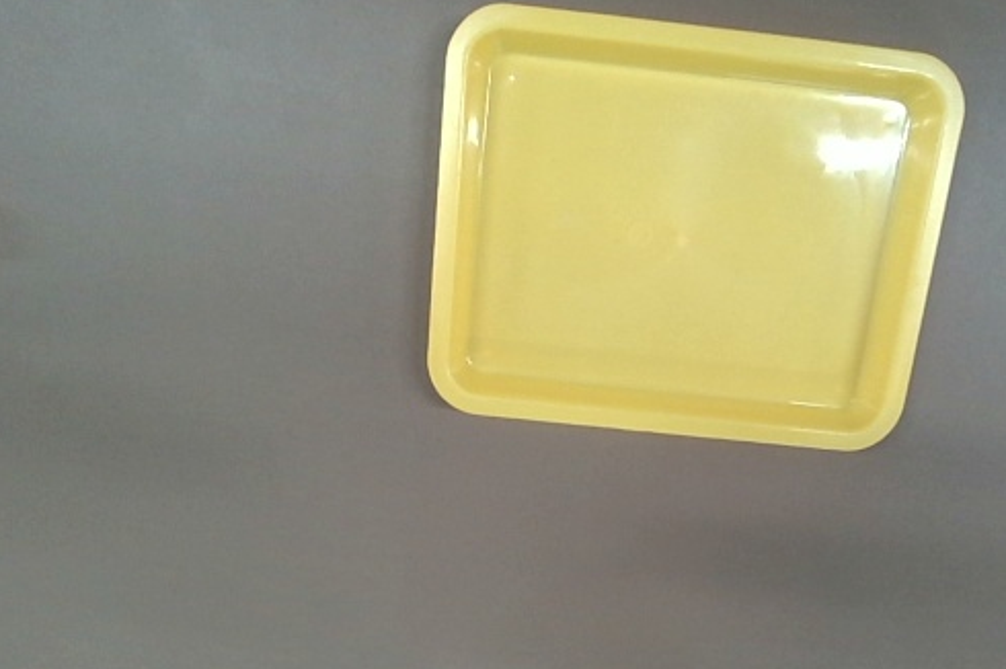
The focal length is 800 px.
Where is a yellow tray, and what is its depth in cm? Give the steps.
Location: (690, 214)
Opposite edges: (437, 203), (934, 255)
Size in the image = sqrt((934 - 437)**2 + (255 - 203)**2) = 500 px
Actual size ~ 33.2 cm
Distance from the camera = focal length * actual size / size in the image = 800 * 33.2 / 500 = 53.1 cm
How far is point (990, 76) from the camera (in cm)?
52.7
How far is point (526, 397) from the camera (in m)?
0.564
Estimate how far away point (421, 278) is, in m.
0.558
